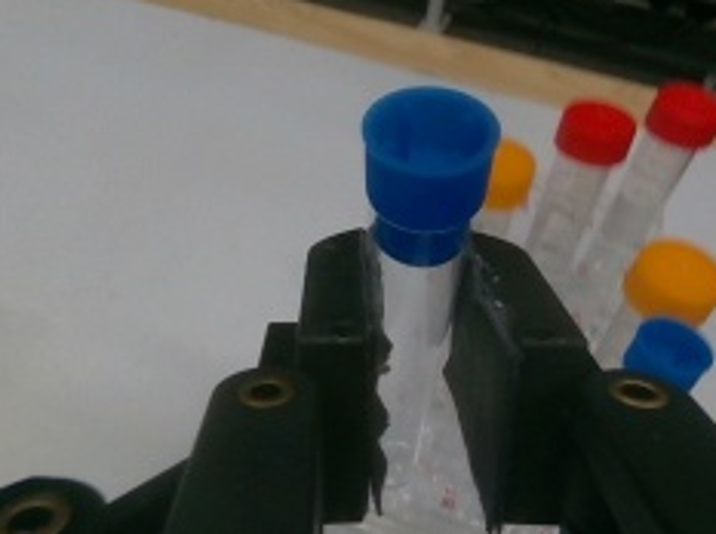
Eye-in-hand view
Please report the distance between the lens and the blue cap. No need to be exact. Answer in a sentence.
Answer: It's 7 cm away.
